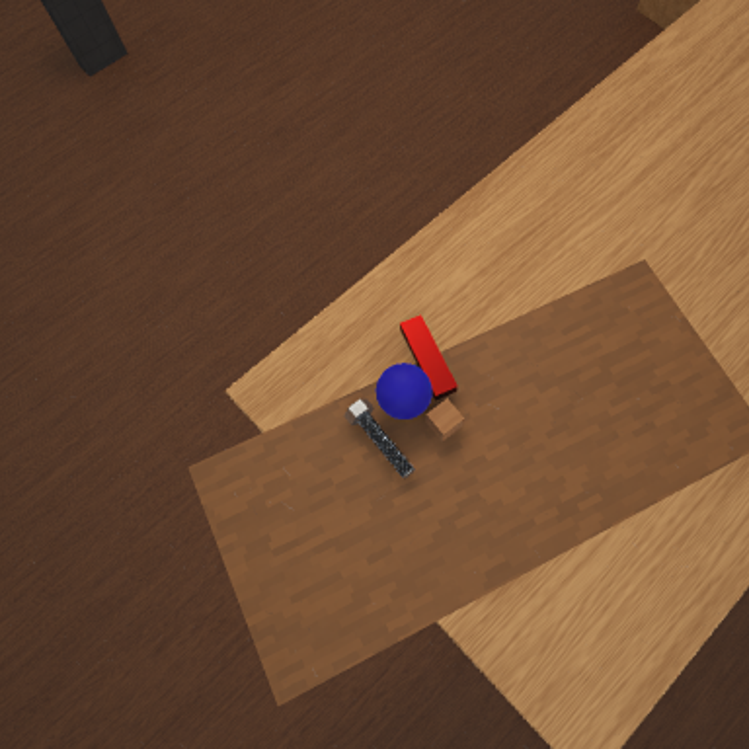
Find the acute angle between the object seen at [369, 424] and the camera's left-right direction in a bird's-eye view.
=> 53°
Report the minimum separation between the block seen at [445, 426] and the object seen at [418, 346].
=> 1.2 centimeters
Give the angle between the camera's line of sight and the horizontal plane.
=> 69°
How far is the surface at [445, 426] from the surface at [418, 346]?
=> 11.6 centimeters
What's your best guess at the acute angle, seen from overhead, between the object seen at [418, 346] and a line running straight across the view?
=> 67°
